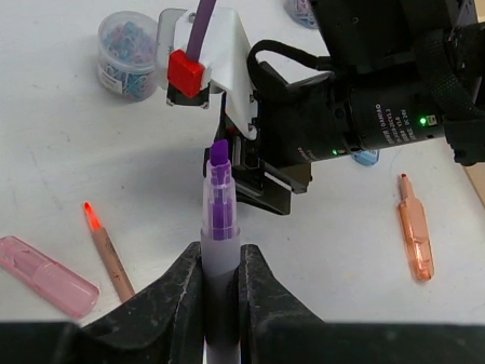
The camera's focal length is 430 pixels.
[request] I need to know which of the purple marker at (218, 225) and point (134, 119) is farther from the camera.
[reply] Point (134, 119)
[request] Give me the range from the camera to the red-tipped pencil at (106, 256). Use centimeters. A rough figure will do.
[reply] Around 33 centimeters
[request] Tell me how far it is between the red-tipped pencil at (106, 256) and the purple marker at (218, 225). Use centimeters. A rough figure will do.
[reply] Around 25 centimeters
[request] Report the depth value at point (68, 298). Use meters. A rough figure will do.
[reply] Around 0.31 meters
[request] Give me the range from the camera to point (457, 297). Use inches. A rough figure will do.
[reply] Around 17 inches
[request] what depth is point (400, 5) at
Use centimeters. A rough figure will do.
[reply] Around 20 centimeters
